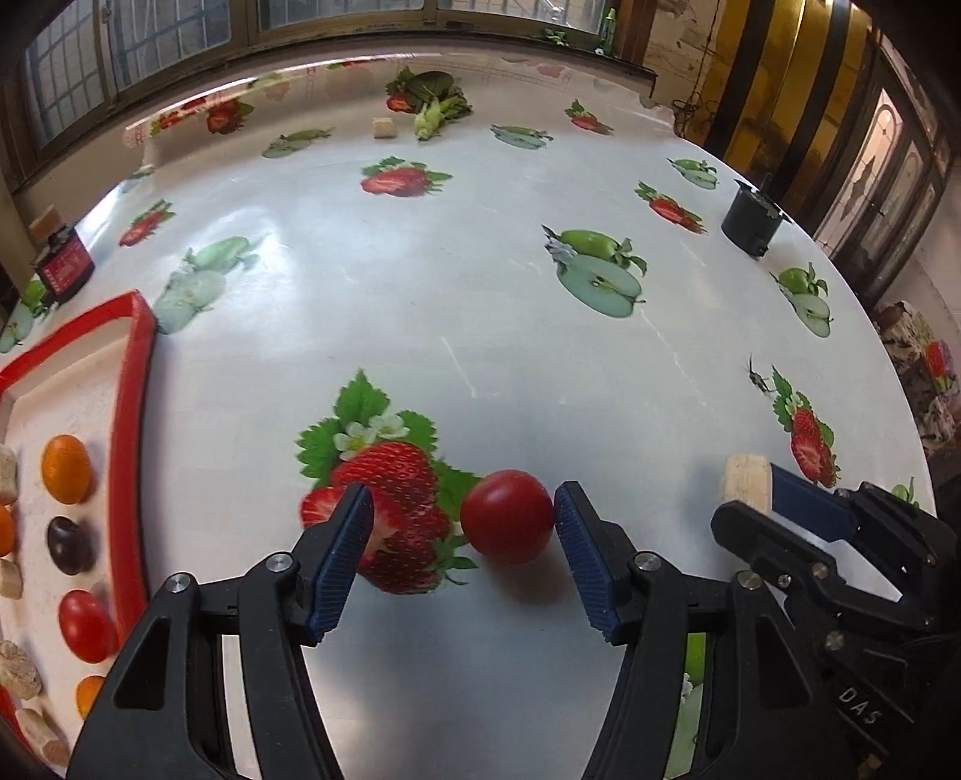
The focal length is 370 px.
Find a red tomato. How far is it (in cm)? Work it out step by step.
Position in the image: (508, 516)
Edge pixels: (478, 551), (542, 483)
Size in pixels = sqrt((542 - 478)^2 + (551 - 483)^2) = 93 px
True size: about 3.0 cm
Depth = focal length * true size / size in pixels = 370 * 3.0 / 93 = 11.9 cm
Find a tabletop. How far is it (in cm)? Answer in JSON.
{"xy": [421, 288], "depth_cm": 19.5}
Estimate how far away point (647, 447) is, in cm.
15.5
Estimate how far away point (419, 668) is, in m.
0.102
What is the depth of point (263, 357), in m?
0.165
